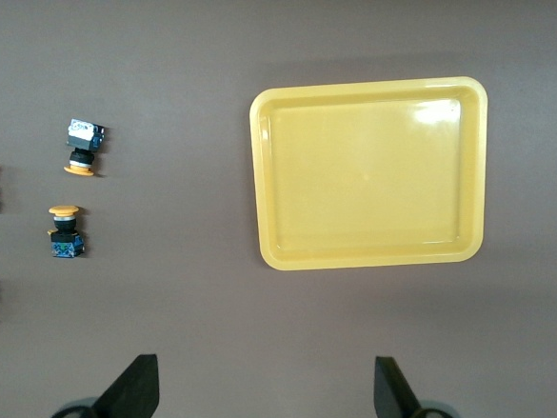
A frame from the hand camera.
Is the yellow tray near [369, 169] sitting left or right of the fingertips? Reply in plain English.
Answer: Right for the yellow tray.
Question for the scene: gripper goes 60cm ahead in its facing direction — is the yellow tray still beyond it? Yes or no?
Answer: No.
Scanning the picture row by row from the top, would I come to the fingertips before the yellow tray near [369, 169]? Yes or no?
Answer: No.
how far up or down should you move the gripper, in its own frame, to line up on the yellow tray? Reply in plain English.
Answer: 10.5cm up relative to the gripper axis.
